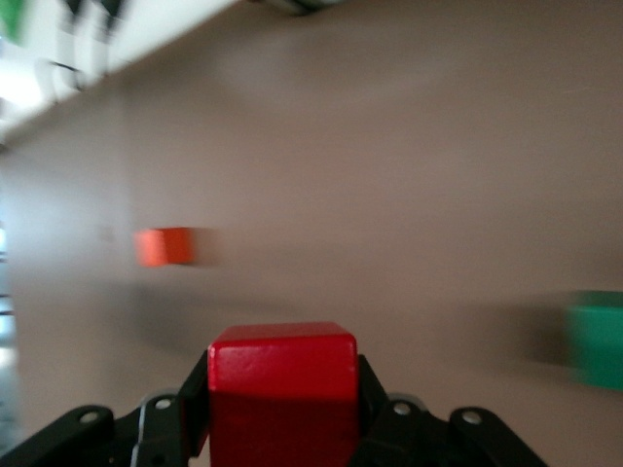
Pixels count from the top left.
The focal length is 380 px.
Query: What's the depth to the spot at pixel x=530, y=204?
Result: about 11.2 inches
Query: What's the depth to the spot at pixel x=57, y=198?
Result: about 38.7 inches
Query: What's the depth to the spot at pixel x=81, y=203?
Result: about 34.6 inches
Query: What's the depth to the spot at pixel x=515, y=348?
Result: about 11.7 inches
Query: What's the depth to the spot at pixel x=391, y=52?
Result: about 13.9 inches
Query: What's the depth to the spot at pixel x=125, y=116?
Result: about 28.0 inches
